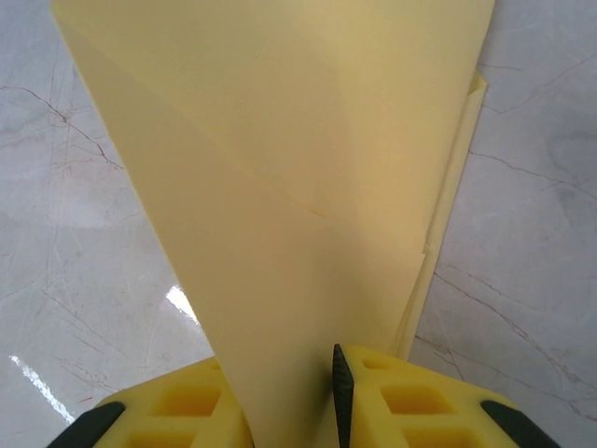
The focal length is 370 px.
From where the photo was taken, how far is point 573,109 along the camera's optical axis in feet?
0.288

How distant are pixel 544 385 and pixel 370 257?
0.049 meters

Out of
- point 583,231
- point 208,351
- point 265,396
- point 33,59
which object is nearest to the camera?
point 265,396

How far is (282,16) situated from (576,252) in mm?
101

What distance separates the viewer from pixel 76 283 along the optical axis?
0.403ft

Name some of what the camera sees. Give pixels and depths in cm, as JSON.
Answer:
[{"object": "layered paper", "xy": [280, 168], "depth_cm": 10.3}]

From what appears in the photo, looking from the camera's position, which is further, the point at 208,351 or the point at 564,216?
the point at 208,351

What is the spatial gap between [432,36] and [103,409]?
0.110 m

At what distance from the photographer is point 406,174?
0.093 m

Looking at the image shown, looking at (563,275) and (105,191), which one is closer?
(563,275)

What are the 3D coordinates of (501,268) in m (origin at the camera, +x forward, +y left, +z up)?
(0.089, -0.051, -0.010)

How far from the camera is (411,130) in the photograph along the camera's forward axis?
0.094 meters

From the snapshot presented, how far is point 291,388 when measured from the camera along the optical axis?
0.070m

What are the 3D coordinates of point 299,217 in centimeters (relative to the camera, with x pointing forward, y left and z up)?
(9.7, -0.2, 0.2)

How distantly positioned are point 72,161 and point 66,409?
0.083 meters

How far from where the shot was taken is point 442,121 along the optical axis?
93 millimetres

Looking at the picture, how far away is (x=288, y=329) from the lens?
73mm

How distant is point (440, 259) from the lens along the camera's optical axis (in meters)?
0.093
